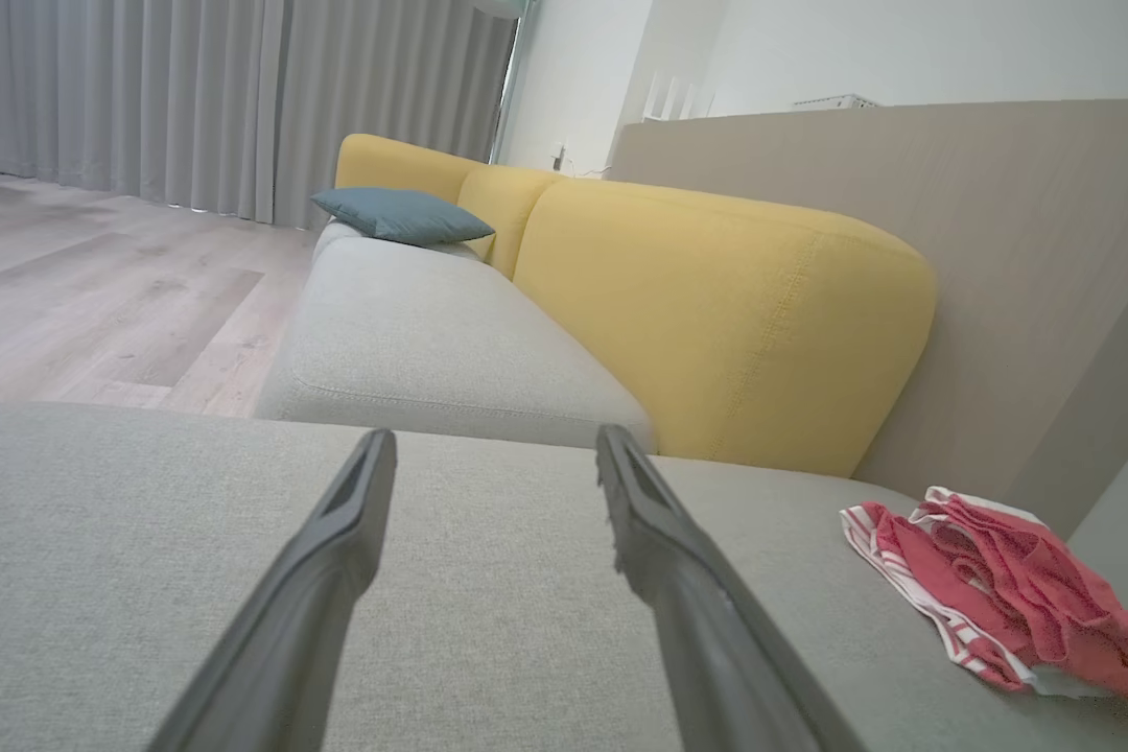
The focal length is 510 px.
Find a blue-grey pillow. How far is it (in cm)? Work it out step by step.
Location: (406, 217)
Edge pixels: (314, 201), (494, 231)
Apparent span = √((494 − 314)² + (231 − 201)²) = 182 px
Physical span ≈ 64.8 cm
Distance = focal length × physical span ÷ apparent span = 510 × 64.8 ÷ 182 = 181.6 cm
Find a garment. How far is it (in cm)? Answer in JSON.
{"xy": [1024, 609], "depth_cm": 32.2}
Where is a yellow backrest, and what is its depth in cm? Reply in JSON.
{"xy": [746, 304], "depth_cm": 69.4}
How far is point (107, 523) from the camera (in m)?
0.293
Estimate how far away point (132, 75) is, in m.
2.933
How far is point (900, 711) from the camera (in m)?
0.291
